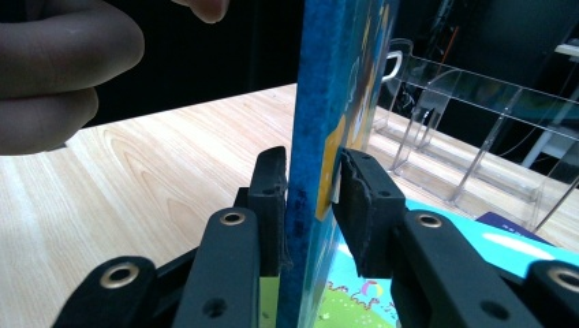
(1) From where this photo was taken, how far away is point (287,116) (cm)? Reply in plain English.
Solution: The camera depth at point (287,116) is 51.0 cm.
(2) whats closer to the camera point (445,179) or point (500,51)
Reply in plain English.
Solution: Of point (500,51) and point (445,179), the one nearer the lens is point (445,179).
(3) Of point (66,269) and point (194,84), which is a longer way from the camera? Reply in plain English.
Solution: Checking point (66,269) against point (194,84), the farther from the camera turns out to be point (194,84).
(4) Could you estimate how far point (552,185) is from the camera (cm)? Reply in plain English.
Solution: The z-distance from the camera to point (552,185) is 33.6 cm.
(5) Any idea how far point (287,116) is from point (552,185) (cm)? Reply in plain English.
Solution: The estimated distance from point (552,185) to point (287,116) is 36.5 cm.
